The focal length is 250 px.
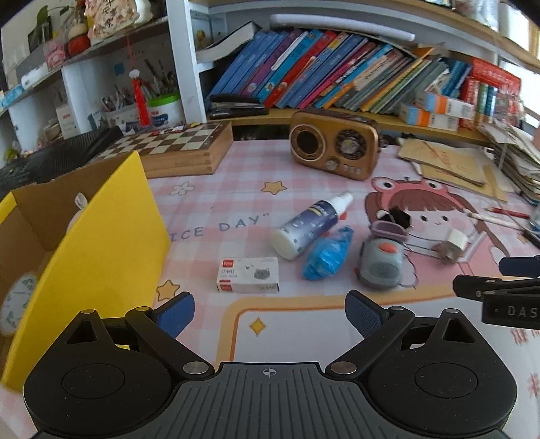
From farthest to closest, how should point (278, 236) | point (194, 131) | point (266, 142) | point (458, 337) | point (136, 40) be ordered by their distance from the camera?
1. point (136, 40)
2. point (266, 142)
3. point (194, 131)
4. point (278, 236)
5. point (458, 337)

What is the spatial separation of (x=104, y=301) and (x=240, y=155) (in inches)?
13.69

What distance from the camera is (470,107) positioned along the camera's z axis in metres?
0.394

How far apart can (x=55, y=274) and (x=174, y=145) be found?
33.6 centimetres

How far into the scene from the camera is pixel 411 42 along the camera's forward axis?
1.286 ft

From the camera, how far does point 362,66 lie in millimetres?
428

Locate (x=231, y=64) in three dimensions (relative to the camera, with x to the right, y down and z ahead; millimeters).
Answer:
(-86, -372, 460)

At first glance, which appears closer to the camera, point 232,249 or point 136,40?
point 232,249

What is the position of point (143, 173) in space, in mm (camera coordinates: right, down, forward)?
(-119, -57, 211)

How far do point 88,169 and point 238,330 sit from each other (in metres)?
0.213

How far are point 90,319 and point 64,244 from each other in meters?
0.064

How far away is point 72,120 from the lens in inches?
21.42

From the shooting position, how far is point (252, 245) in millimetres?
266

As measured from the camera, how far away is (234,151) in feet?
1.479

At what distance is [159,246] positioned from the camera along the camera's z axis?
0.245 meters

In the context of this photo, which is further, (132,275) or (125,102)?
(125,102)

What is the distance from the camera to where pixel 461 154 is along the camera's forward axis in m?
0.408

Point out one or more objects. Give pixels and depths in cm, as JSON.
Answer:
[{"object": "chessboard case", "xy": [172, 148], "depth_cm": 37.3}, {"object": "brown retro radio", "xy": [333, 146], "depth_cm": 33.5}, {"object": "spray bottle", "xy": [309, 225], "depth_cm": 23.9}, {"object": "yellow cardboard box", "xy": [101, 242], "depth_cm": 14.6}, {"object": "grey toy car", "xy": [381, 264], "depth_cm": 19.6}, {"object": "small white box", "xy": [248, 279], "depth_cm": 21.7}]
